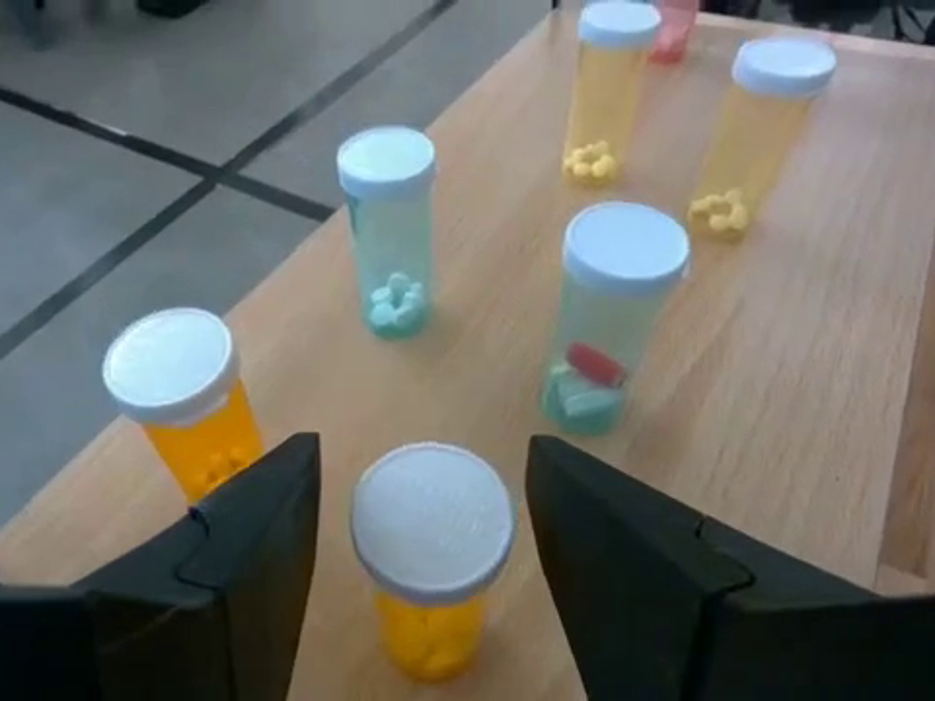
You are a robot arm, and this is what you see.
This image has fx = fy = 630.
- Suppose a gust pushed the white cap at (x=172, y=361) rightward in the camera's view. Would that bring it nearer to the yellow bottle at (x=784, y=65) side to side?
- Yes.
- Suppose the white cap at (x=172, y=361) gets nudged to the right in the picture; would it end up more centred?
- Yes.
- To put the yellow bottle at (x=784, y=65) at the image centre by sliding the object itself, should it move right or left?
- Left.
